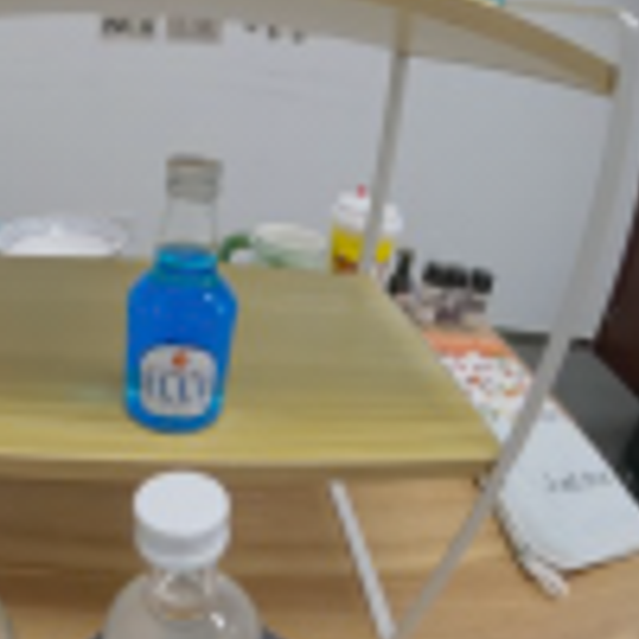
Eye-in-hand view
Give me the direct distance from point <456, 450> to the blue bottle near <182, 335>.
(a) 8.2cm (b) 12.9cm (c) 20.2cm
b
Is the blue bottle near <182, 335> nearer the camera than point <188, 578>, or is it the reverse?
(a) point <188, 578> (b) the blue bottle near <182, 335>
a
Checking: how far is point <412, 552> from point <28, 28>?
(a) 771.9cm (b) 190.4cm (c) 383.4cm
b
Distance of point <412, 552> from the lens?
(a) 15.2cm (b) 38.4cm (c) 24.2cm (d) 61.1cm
b
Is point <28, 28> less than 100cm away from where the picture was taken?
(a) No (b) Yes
a
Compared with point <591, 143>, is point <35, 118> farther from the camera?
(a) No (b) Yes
a
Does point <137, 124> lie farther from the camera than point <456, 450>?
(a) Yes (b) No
a
